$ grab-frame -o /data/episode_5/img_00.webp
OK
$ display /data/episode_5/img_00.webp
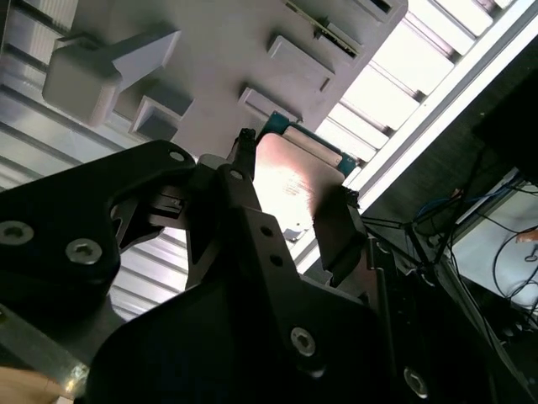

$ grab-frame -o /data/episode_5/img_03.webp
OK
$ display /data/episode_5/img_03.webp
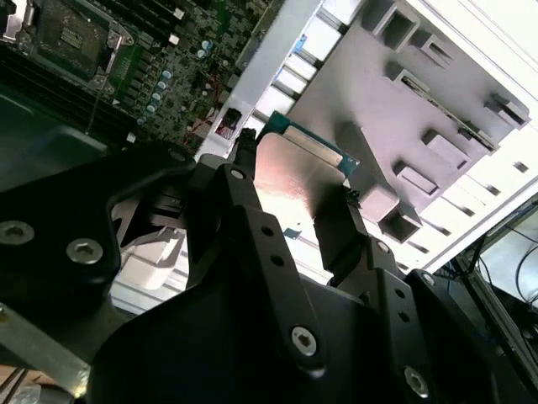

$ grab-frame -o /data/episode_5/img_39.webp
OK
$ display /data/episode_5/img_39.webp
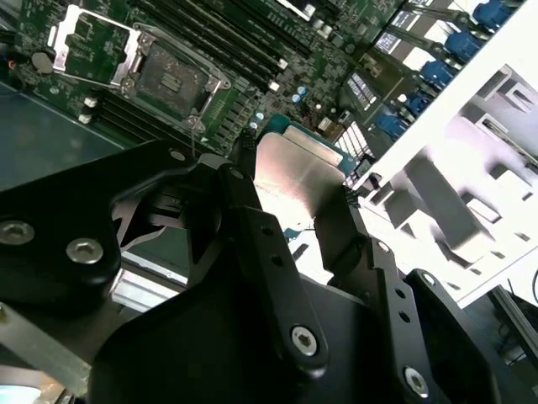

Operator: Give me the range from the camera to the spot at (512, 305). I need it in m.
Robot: Around 1.237 meters.
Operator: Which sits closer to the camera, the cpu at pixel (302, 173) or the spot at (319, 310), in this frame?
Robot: The spot at (319, 310) sits closer.
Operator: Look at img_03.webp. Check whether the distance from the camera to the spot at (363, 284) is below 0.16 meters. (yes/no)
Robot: yes
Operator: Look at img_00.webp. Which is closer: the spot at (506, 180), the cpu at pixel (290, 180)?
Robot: I'd say the cpu at pixel (290, 180).
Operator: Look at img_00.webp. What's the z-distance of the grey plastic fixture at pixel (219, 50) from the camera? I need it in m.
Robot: 0.274 meters from the camera.
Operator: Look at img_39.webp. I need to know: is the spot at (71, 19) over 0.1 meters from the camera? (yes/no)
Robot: yes
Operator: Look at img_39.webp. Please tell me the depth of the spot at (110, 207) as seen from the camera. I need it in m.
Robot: It's about 0.076 meters away.
